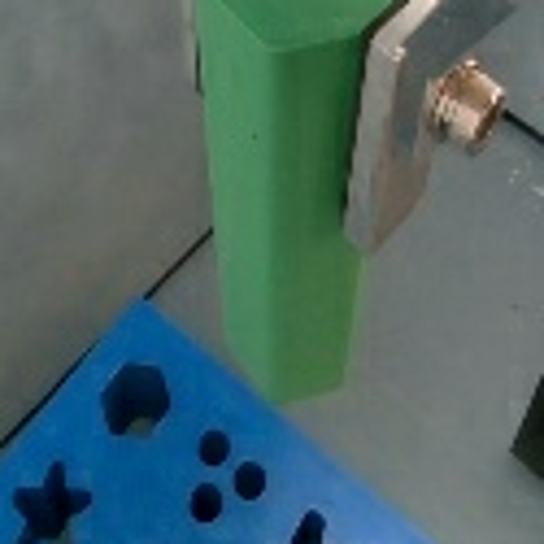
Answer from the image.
[request] Tell me the distance from the camera to the spot at pixel 124,80. Answer in m.
[reply] 0.501 m
[request] Tell me the distance from the camera to the spot at pixel 424,141. Answer in m.
[reply] 0.126 m
[request] Tell me the distance from the camera to the spot at pixel 345,520. Answer in m.
[reply] 0.379 m
